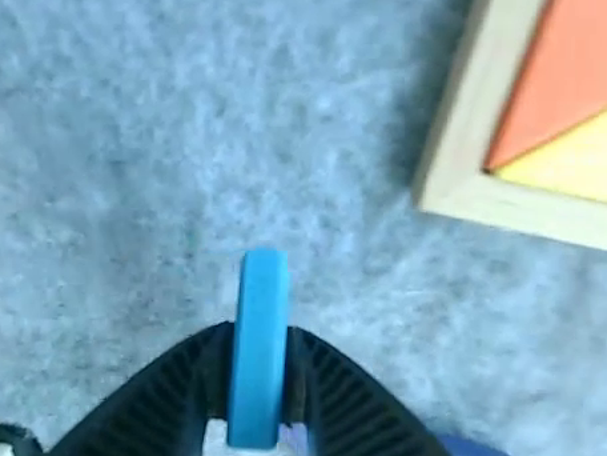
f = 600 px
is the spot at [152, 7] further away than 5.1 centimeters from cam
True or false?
true
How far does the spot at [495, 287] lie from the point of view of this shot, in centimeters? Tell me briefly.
The spot at [495, 287] appears at a camera distance of 13.8 centimeters.
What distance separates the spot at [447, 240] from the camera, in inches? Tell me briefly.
The camera is separated from the spot at [447, 240] by 5.2 inches.
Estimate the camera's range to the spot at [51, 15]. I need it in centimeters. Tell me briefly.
The spot at [51, 15] sits 11.2 centimeters from the camera.
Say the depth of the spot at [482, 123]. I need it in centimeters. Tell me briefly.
The range from the camera to the spot at [482, 123] is 11.4 centimeters.
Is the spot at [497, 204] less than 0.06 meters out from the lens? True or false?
false
